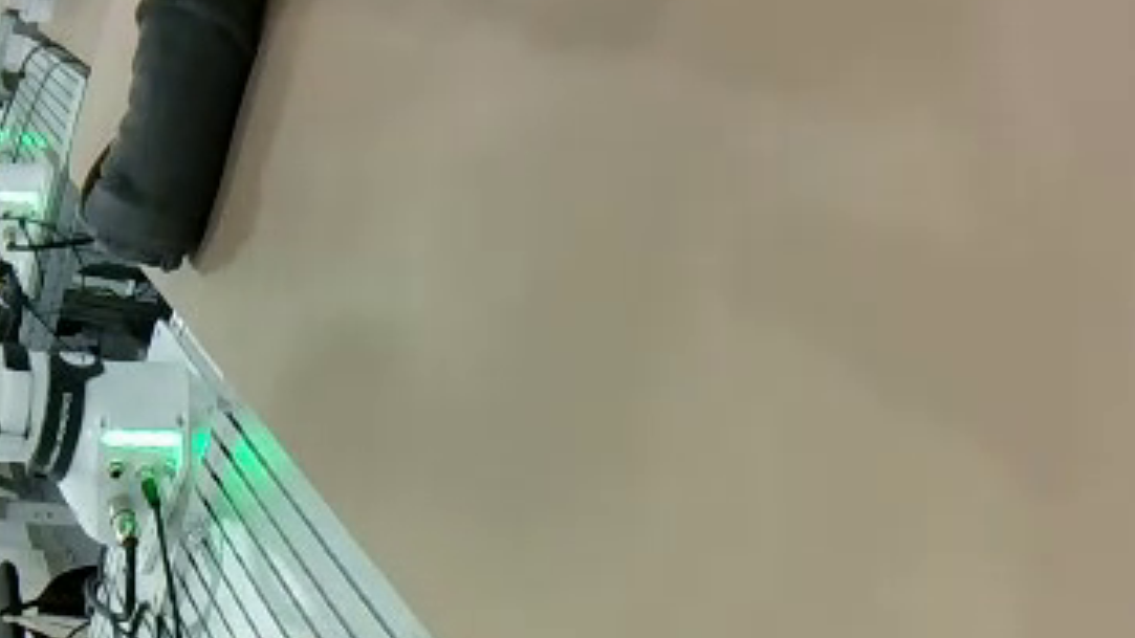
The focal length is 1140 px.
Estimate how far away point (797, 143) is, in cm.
31.0
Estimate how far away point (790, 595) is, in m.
0.293
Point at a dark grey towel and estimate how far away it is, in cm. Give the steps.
Pixel: (177, 89)
Opposite edges: (129, 88), (238, 120)
Size in pixels = sqrt((238 - 129)^2 + (120 - 88)^2) = 114 px
Real size: about 7.3 cm
Distance = focal length * real size / size in pixels = 1140 * 7.3 / 114 = 73.0 cm
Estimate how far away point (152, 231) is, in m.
0.707
